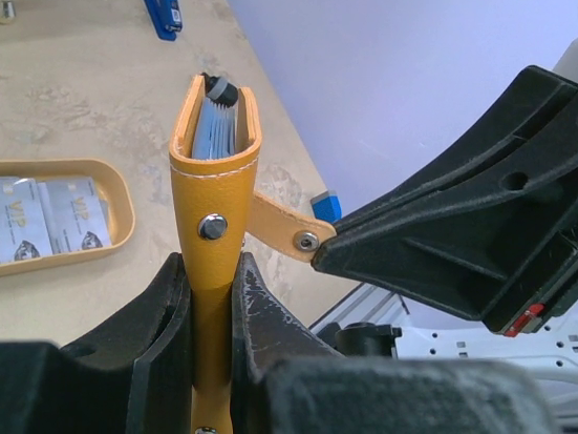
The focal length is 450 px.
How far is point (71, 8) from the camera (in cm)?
61.2
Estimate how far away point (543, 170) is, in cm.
16.5
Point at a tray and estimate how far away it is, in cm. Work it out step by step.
Location: (55, 168)
Opposite edges: (21, 161), (37, 269)
Size in pixels = √((37 − 21)² + (269 − 161)²) = 109 px
True size ≈ 10.9 cm
Depth = focal length × true size / size in pixels = 450 × 10.9 / 109 = 45.0 cm
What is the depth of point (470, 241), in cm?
18.7
